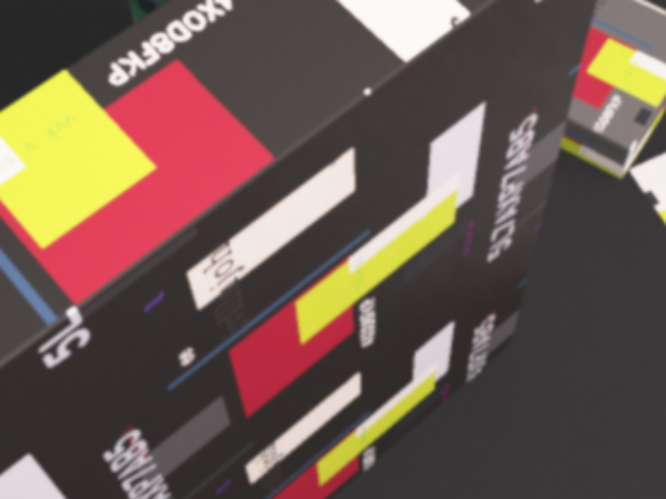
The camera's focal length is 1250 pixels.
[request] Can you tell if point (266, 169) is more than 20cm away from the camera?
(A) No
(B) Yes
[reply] (B) Yes
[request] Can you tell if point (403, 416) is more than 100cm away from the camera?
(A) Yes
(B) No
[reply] (B) No
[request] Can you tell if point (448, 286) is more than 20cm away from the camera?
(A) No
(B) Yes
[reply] (B) Yes
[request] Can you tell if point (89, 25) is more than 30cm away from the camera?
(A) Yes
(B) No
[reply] (A) Yes
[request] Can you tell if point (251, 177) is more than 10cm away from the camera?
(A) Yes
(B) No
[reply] (A) Yes
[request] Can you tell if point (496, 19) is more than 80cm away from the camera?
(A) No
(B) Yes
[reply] (A) No
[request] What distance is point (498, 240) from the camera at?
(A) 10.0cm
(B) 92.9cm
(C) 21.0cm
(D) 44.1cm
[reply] (D) 44.1cm
